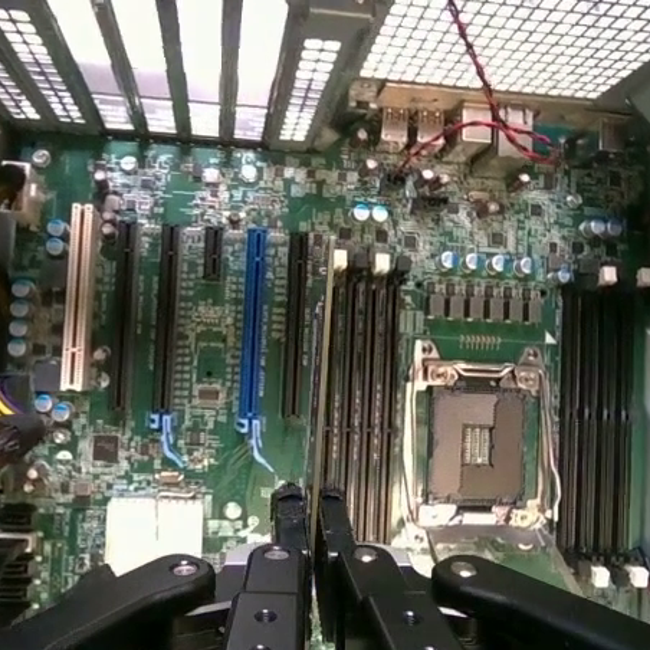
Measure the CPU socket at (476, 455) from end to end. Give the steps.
True size ≈ 5.7 cm
Edge pixels: (476, 503), (478, 390)
Apparent size = sqrt((478 - 476)^2 + (503 - 390)^2) = 113 px
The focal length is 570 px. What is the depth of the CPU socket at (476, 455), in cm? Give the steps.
Distance from the camera = focal length * true size / apparent size = 570 * 5.7 / 113 = 28.8 cm
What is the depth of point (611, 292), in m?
0.285
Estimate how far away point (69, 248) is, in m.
0.256
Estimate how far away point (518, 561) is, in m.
0.281
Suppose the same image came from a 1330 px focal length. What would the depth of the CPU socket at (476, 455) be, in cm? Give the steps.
Distance from the camera = focal length * true size / apparent size = 1330 * 5.7 / 113 = 67.1 cm
